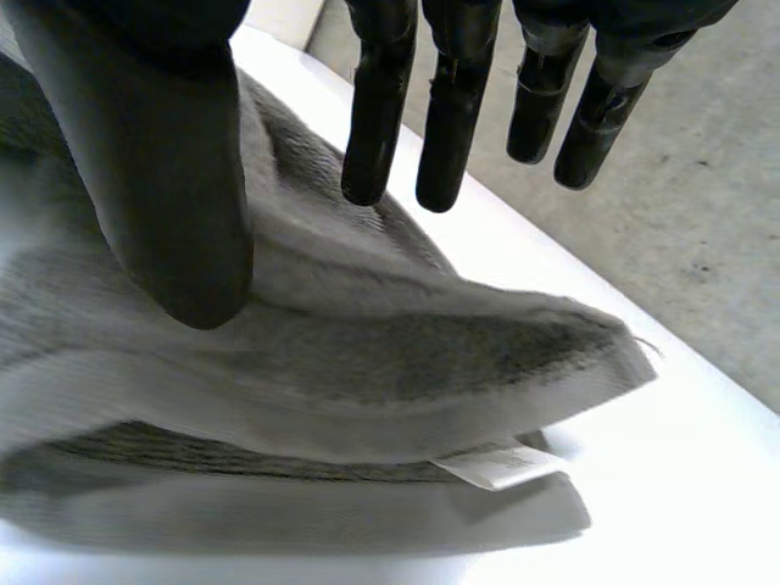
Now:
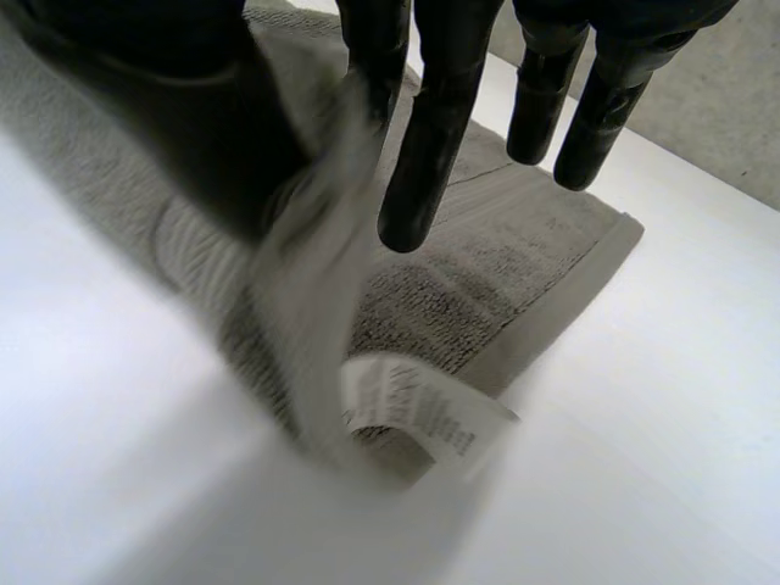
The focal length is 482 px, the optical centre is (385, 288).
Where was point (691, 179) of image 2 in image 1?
[768, 426]
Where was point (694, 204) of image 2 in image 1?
[776, 462]
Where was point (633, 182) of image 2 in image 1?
[700, 416]
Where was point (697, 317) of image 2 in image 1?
out of view
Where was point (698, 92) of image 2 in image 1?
[777, 326]
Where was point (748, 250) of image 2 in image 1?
out of view
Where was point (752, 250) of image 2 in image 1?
out of view
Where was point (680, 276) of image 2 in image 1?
[778, 576]
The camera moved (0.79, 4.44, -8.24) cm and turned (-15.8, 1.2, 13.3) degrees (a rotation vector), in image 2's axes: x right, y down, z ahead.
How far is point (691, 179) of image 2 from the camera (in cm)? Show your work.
In image 1: (768, 426)
Lens distortion: small
Without the rotation = (768, 426) rotated by (15.8, -1.2, -13.3) degrees = (752, 203)
Shift in x = 752 - 691 = 61 px
Pixels from centre = 752 - 385 = 367 px
Depth = (focal length * move right - pixels from centre * move ahead) / shift = (482 * 0.79 - 367 * (-8.24)) / 61 = (380.78 - (-3024.08)) / 61 = 3404.86 / 61 = 55.8 cm
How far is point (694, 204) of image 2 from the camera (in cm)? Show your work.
In image 1: (776, 462)
Lens distortion: small
Without the rotation = (776, 462) rotated by (15.8, -1.2, -13.3) degrees = (760, 235)
Shift in x = 760 - 694 = 66 px
Pixels from centre = 760 - 385 = 375 px
Depth = (focal length * move right - pixels from centre * move ahead) / shift = (482 * 0.79 - 375 * (-8.24)) / 66 = (380.78 - (-3090)) / 66 = 3470.78 / 66 = 52.6 cm
